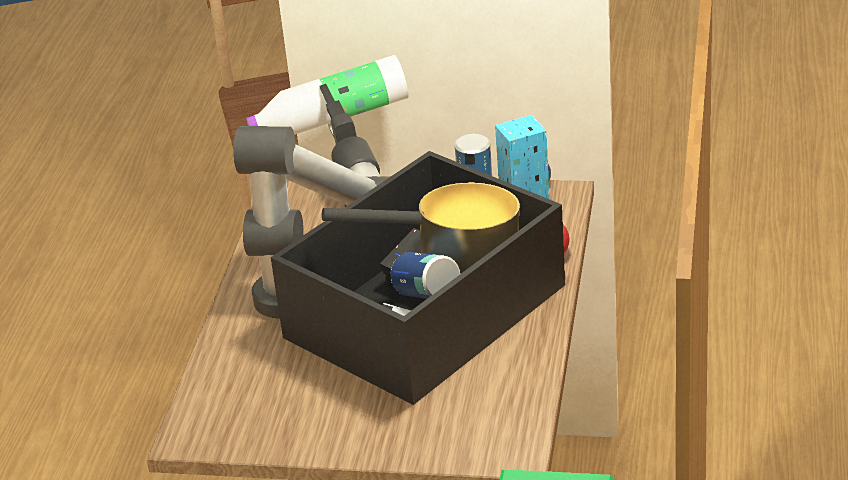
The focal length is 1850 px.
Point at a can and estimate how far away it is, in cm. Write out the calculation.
Position in the image: (422, 273)
Endpoints: (422, 297), (427, 254)
Apparent size = √((427 - 422)² + (297 - 254)²) = 43 px
Real size ≈ 7.0 cm
Distance from the camera = focal length · real size / apparent size = 1850 · 7.0 / 43 = 301.2 cm
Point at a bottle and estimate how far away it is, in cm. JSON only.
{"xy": [343, 88], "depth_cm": 353.5}
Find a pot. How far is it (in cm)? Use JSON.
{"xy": [455, 213], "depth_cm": 321.0}
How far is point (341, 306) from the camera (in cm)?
298.9
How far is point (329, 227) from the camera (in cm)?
313.5
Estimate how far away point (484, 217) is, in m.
3.212
